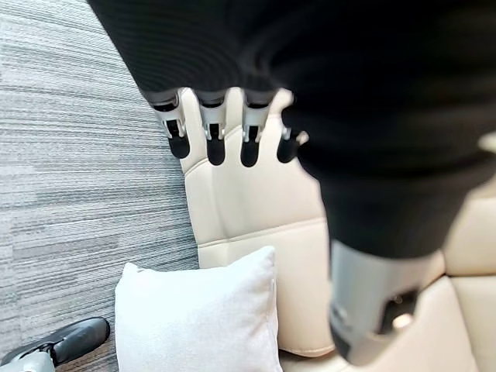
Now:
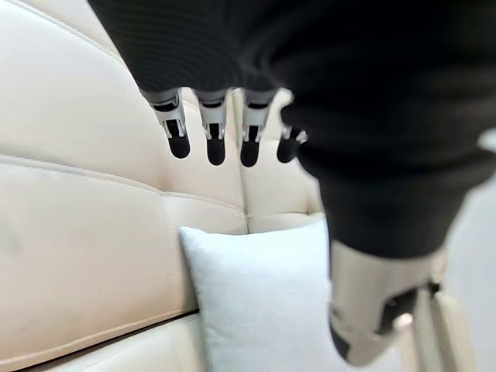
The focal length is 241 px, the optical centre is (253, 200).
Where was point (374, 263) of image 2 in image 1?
on the gripper
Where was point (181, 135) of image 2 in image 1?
on the gripper
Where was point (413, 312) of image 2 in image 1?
on the gripper
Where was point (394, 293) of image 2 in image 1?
on the gripper
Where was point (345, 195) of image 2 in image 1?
on the gripper
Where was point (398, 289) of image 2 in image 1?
on the gripper
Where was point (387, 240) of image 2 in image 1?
on the gripper
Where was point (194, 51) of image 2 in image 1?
on the gripper
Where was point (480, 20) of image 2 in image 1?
on the gripper
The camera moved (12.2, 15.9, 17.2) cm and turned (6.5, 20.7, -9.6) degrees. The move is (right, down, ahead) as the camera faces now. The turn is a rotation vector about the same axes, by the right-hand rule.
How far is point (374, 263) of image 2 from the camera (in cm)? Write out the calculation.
Match in image 1: it moves with the camera, so can't triangulate
Depth by eye: about 7.2 cm
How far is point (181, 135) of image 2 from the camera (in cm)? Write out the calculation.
Match in image 1: it moves with the camera, so can't triangulate
Depth by eye: about 16.3 cm
